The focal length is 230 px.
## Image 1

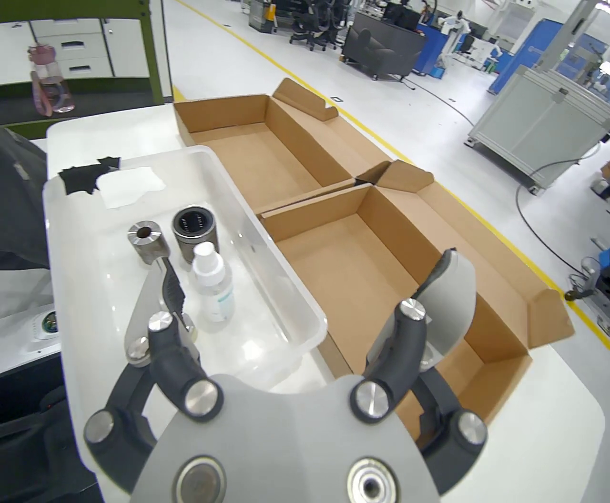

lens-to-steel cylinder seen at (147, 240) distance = 11 inches.
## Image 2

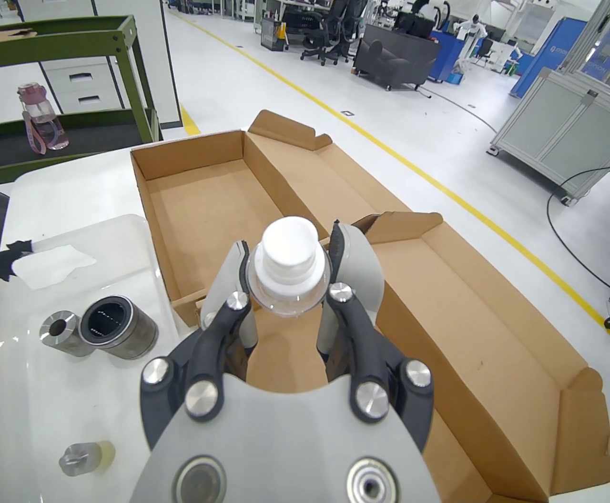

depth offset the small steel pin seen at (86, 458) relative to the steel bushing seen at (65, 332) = -2 inches.
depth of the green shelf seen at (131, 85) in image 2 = 23 inches.
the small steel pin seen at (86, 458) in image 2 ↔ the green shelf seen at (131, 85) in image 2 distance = 32 inches.
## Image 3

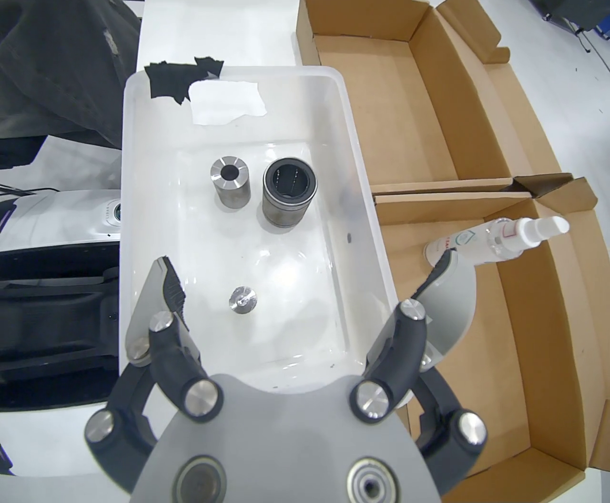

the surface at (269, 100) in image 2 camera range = 88 inches.
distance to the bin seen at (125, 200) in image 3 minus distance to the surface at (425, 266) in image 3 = -5 inches.
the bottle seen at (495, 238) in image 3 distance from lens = 8 inches.
